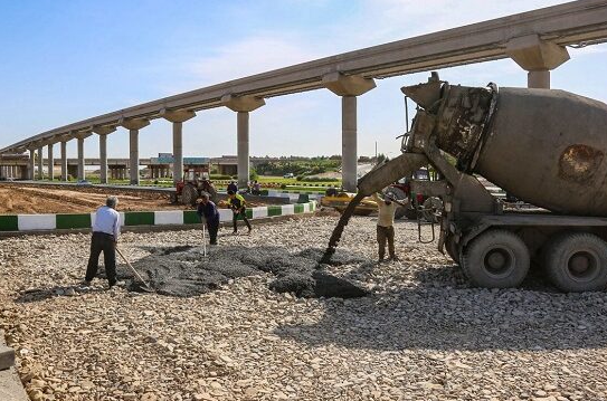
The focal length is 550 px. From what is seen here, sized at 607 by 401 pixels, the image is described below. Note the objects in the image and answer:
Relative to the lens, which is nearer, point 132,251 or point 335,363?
point 335,363

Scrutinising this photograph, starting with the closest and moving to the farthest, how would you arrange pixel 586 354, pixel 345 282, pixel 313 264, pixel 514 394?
pixel 514 394
pixel 586 354
pixel 345 282
pixel 313 264

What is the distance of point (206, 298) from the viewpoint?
28.4 feet

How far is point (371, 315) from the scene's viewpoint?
25.6 ft

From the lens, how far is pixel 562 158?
30.1ft

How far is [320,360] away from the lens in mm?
5806

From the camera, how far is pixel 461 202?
9917mm

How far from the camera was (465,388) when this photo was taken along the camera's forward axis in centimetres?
499

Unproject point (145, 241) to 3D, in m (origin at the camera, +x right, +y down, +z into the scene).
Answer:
(-4.23, 1.11, 14.68)

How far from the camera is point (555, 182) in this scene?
9.39 m

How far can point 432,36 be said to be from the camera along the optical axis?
28.2 meters

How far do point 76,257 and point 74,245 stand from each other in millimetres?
2011

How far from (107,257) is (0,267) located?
3.31m

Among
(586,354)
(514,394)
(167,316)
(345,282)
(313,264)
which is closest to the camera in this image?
(514,394)

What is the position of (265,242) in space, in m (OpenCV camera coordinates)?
(-1.03, 1.16, 14.87)

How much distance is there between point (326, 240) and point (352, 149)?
24087mm

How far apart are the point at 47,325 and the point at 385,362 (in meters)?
4.31

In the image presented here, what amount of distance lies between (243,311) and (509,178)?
523cm

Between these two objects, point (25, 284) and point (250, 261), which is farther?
point (250, 261)

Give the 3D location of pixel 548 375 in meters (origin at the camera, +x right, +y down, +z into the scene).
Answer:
(2.39, 1.71, 5.31)

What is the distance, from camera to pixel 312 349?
619 centimetres

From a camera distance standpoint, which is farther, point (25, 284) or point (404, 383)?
point (25, 284)

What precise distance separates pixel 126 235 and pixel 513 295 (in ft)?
36.9
